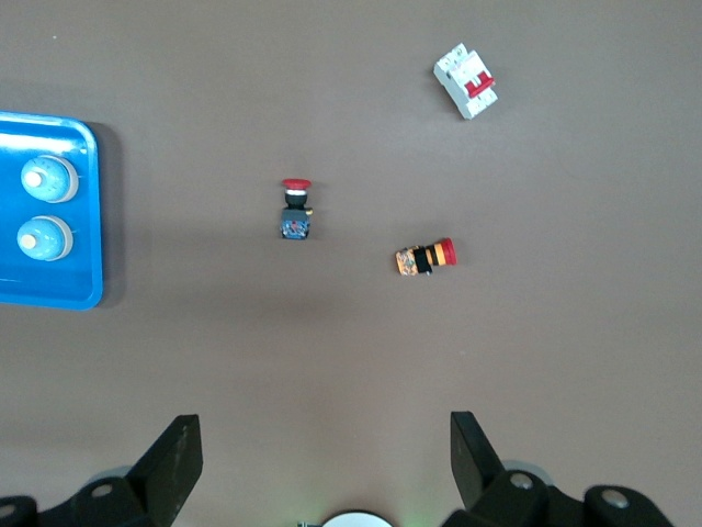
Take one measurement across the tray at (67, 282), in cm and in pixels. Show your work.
Real span ≈ 26.1 cm
Edges: (51, 116), (51, 306)
Span in the image = 306 − 116 = 190 px
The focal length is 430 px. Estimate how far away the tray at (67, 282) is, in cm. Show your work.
Depth = focal length × real span ÷ span in the image = 430 × 26.1 ÷ 190 = 59.1 cm
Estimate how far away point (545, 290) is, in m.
0.593
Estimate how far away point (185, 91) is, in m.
0.559
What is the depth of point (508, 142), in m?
0.554
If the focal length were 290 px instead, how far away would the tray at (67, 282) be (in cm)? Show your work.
Depth = focal length × real span ÷ span in the image = 290 × 26.1 ÷ 190 = 39.8 cm
